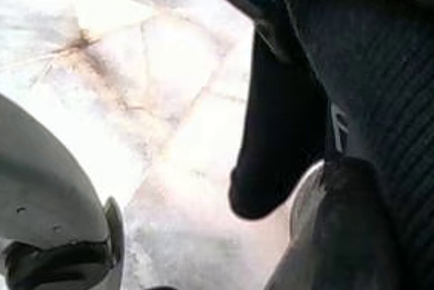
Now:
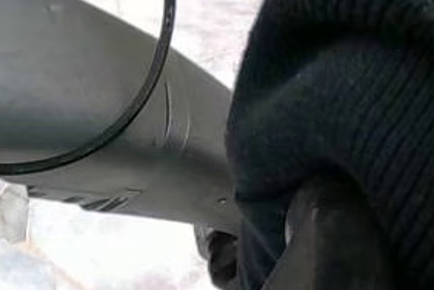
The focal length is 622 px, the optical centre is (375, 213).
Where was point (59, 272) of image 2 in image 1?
out of view
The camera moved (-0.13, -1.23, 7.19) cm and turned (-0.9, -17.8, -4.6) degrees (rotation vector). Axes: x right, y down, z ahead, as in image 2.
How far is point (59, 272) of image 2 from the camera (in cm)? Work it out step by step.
Same point in image 1: out of view, so can't triangulate
Estimated depth ≈ 95.1 cm
